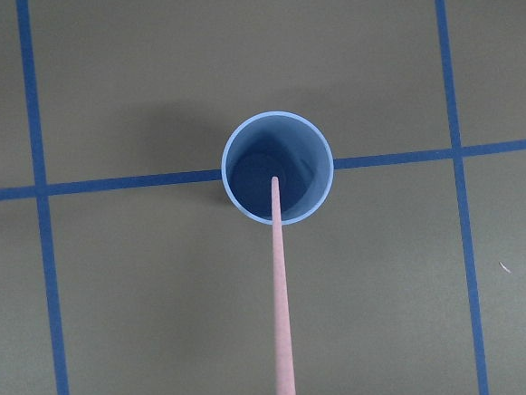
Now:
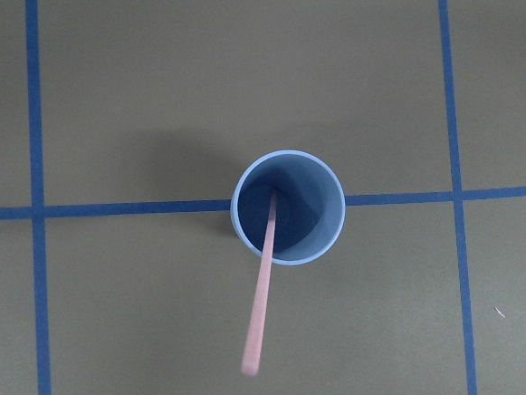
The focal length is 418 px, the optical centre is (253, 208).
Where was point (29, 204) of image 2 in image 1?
[32, 183]
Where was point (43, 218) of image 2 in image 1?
[46, 196]
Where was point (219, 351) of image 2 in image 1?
[224, 317]
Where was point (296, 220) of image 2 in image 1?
[292, 185]
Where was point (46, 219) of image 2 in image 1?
[50, 197]
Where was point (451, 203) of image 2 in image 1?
[450, 160]
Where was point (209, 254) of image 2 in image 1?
[209, 223]
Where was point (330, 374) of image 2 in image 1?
[335, 335]
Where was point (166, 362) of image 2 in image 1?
[173, 329]
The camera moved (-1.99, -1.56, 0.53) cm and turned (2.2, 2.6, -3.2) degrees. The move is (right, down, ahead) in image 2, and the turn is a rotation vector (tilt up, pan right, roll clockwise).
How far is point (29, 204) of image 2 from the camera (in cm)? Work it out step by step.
Same point in image 1: (32, 183)
Lens distortion: small
Without the rotation = (32, 183) rotated by (-2.2, -2.6, 3.2) degrees = (9, 186)
Parallax in x = 9 − 29 = -20 px
Pixels from centre = 9 − 253 = -244 px
Depth = (focal length × move right − pixels from centre × move ahead) ÷ parallax = (418 × (-1.99) − (-244) × 0.53) ÷ (-20) = (-831.82 − (-129.32)) ÷ (-20) = -702.5 ÷ (-20) = 35.1 cm
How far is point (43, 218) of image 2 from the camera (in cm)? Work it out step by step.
Same point in image 1: (46, 196)
Lens distortion: small
Without the rotation = (46, 196) rotated by (-2.2, -2.6, 3.2) degrees = (23, 200)
Parallax in x = 23 − 43 = -20 px
Pixels from centre = 23 − 253 = -230 px
Depth = (focal length × move right − pixels from centre × move ahead) ÷ parallax = (418 × (-1.99) − (-230) × 0.53) ÷ (-20) = (-831.82 − (-121.9)) ÷ (-20) = -709.92 ÷ (-20) = 35.5 cm
